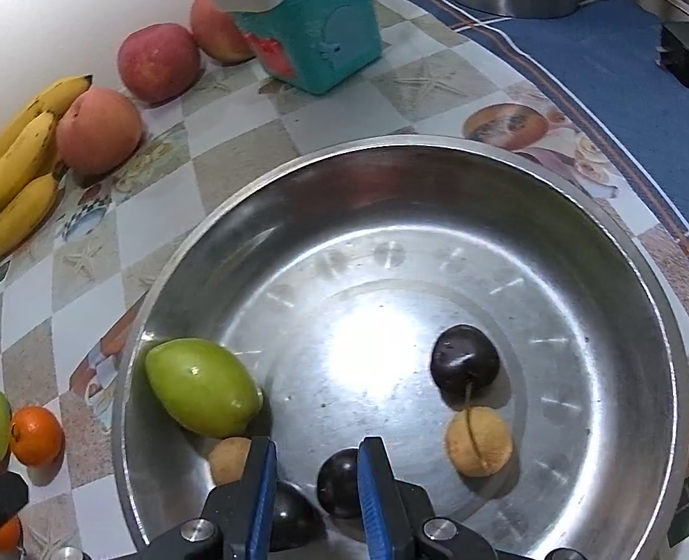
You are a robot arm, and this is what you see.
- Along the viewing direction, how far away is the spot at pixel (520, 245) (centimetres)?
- 18.3 cm
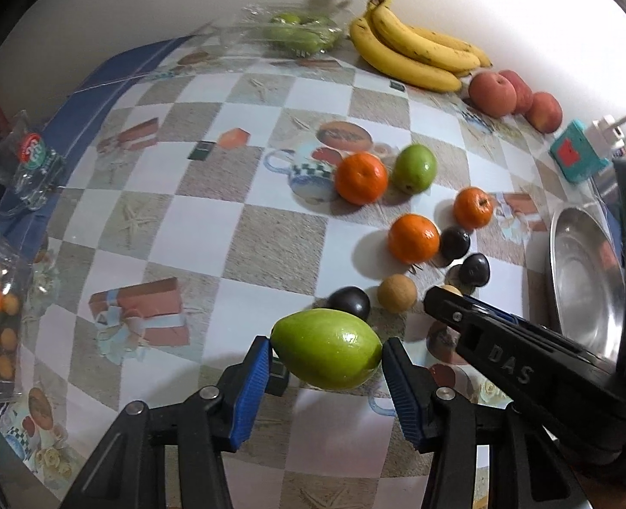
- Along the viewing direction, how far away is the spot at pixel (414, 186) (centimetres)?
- 19.2 cm
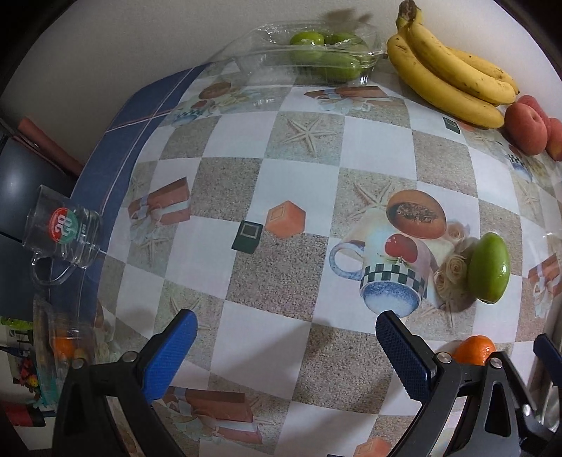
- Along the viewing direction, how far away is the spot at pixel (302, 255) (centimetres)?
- 15.5 cm
